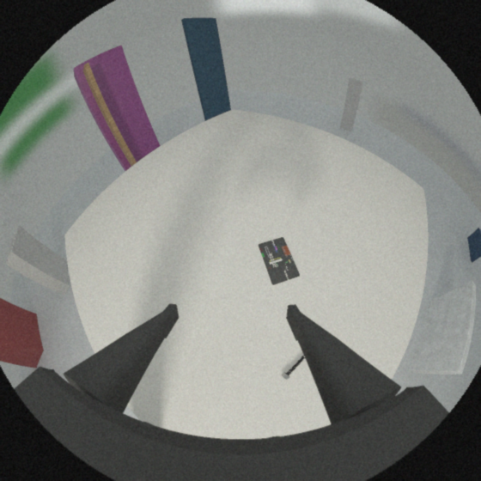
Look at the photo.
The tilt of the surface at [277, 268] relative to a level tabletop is 0 degrees.
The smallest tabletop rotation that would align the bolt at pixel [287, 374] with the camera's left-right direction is 45 degrees.
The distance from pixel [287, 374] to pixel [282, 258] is 20.5 centimetres.
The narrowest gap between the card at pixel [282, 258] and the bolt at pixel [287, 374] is 13.2 centimetres.
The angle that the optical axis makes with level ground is 60 degrees.
